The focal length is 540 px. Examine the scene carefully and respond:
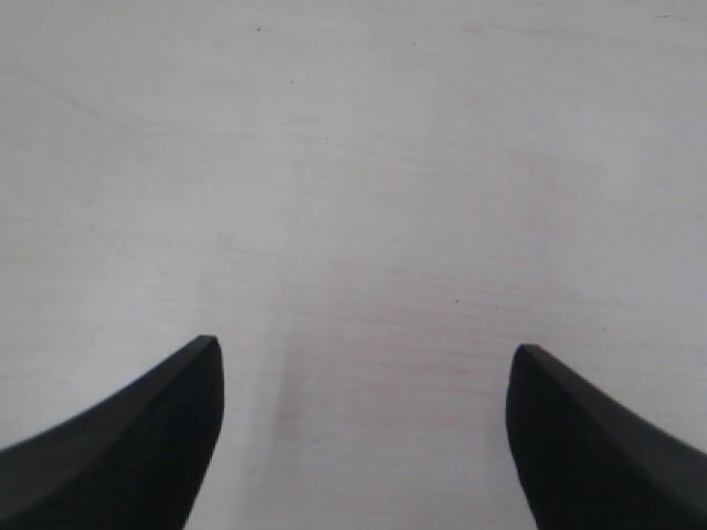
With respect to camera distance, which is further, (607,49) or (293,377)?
(607,49)

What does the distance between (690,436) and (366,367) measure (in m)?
0.128

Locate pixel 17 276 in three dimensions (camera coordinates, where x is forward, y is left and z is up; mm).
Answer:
(186, 114, -11)

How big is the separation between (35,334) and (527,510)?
179mm

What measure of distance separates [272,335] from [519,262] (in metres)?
0.101

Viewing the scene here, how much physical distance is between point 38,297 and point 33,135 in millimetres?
60

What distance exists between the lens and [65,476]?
0.210 feet

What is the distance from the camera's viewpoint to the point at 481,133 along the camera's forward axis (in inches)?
9.01

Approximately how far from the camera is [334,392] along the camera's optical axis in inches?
7.59

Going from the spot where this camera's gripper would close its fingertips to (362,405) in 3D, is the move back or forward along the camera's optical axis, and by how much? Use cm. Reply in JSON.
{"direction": "forward", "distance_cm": 7.3}

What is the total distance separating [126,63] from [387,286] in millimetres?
132

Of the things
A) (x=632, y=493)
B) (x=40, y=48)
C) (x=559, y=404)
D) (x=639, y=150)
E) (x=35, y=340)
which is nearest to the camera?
(x=632, y=493)

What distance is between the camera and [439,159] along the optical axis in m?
0.223

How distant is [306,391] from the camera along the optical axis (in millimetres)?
191

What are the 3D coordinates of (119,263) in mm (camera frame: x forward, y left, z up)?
(193, 82, -7)

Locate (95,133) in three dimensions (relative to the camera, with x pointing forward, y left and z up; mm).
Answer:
(203, 95, 41)

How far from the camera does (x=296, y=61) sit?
8.82 inches

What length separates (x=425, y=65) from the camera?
23.3cm

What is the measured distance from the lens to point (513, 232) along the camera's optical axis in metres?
0.219

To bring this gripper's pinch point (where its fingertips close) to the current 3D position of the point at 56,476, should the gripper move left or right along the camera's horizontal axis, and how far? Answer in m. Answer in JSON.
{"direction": "left", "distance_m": 0.036}

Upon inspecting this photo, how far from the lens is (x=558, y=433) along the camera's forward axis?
95 millimetres

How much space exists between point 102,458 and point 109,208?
0.145 metres

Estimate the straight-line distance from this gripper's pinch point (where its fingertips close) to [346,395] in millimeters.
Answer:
76

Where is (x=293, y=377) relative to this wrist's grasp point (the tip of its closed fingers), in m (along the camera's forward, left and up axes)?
(0.072, 0.022, -0.013)

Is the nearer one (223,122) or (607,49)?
(223,122)

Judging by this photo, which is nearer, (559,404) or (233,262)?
(559,404)

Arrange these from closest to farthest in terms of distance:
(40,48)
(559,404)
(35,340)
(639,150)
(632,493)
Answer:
(632,493), (559,404), (35,340), (40,48), (639,150)
